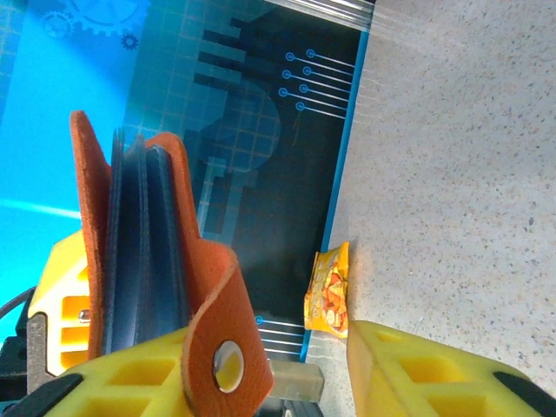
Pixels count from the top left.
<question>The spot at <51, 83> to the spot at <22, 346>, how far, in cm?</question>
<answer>59.4</answer>
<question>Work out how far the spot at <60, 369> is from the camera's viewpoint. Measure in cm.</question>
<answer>12.5</answer>
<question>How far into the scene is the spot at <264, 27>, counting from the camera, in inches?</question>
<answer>25.7</answer>
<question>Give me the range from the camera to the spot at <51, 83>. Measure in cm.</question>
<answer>59.2</answer>
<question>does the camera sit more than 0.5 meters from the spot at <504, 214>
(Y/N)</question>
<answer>N</answer>
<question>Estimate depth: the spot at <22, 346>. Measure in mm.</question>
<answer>156</answer>
